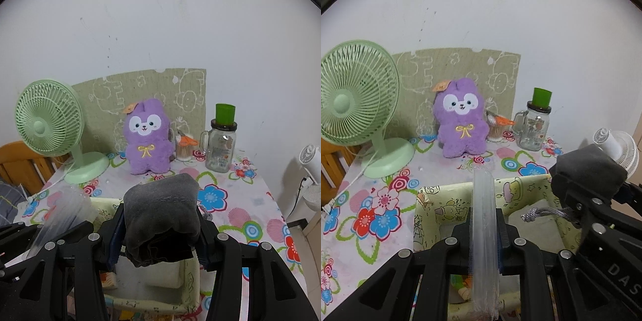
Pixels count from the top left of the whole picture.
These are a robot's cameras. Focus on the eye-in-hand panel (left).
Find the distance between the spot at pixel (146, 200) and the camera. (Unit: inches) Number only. 3.6
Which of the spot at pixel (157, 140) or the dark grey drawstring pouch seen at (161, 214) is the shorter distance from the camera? dark grey drawstring pouch seen at (161, 214)
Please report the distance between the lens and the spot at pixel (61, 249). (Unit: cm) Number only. 6.0
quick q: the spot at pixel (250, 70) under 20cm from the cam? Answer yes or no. No
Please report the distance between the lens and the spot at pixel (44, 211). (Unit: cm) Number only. 31.8
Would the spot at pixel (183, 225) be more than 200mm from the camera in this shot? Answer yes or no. No
